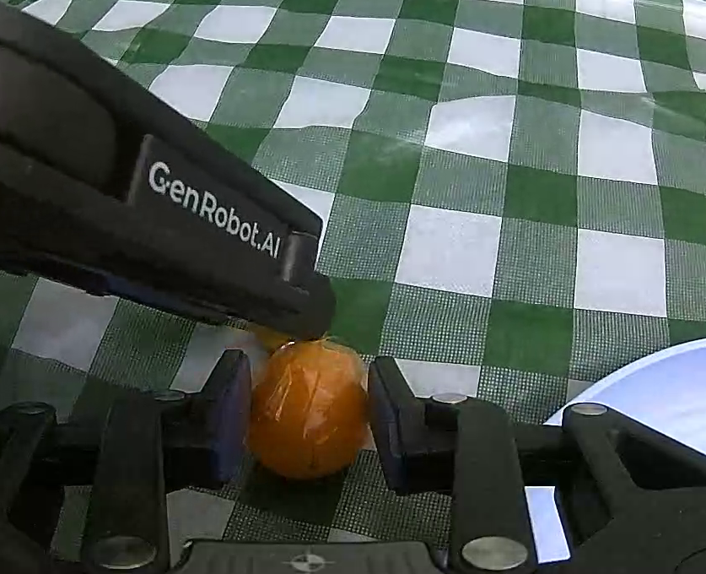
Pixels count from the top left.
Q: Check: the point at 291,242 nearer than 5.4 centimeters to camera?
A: No.
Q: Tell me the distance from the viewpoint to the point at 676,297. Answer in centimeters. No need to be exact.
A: 20 centimeters, roughly.
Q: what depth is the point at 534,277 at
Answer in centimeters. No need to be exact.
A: The camera is 21 centimeters from the point at 534,277.
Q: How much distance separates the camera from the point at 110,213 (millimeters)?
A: 69 millimeters or so.
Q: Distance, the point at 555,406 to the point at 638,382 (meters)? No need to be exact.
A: The distance is about 0.03 meters.
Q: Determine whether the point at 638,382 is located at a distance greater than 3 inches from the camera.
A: Yes.
